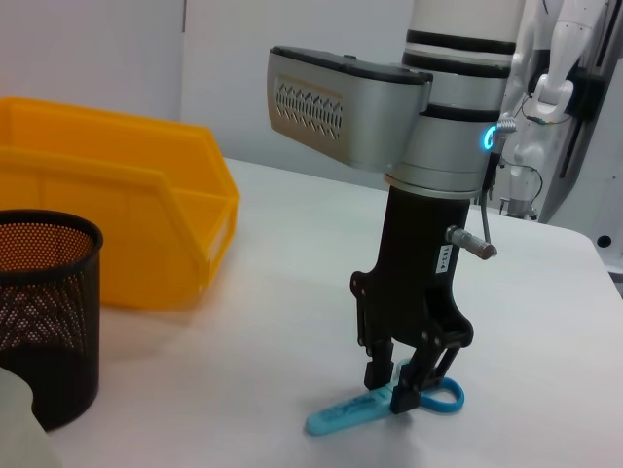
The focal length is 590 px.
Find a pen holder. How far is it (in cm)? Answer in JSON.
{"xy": [44, 312], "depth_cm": 31.2}
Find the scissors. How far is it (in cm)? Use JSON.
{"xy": [341, 414], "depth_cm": 37.7}
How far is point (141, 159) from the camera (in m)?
0.534
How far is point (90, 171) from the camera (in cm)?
40.5
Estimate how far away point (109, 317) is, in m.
0.451
